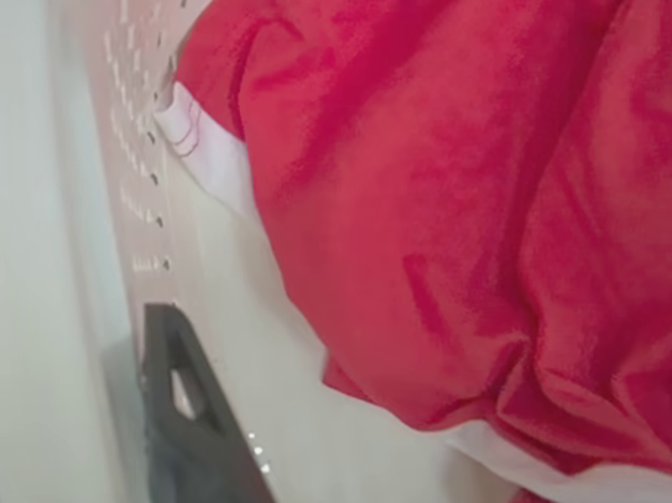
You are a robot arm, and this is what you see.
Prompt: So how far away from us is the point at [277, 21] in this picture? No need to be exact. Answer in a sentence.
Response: In camera coordinates, the point at [277, 21] has a depth of 18 cm.

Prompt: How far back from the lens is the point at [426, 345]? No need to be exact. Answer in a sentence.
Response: Seen from the camera, the point at [426, 345] lies at a depth of 18 cm.

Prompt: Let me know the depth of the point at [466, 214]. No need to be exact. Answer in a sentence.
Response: Along the camera's viewing axis, the point at [466, 214] is 19 cm out.

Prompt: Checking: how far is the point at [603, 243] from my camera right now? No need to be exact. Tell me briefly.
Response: The depth at the point at [603, 243] is 19 cm.

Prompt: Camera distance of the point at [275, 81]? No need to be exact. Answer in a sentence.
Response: Measured from the camera, the point at [275, 81] is 18 cm away.

